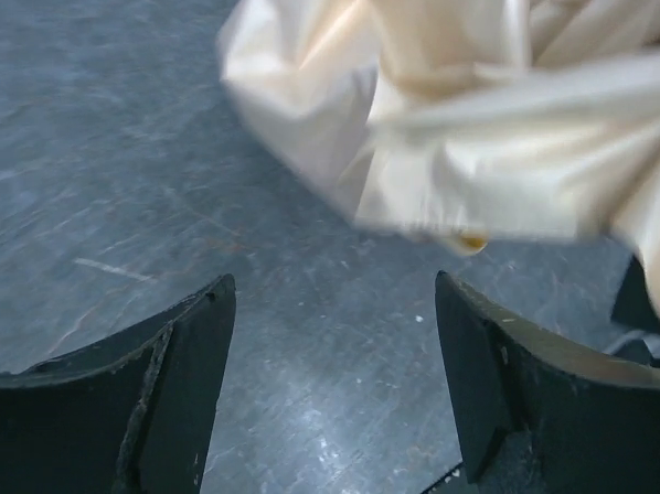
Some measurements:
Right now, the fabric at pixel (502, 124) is 9 cm from the gripper tips.
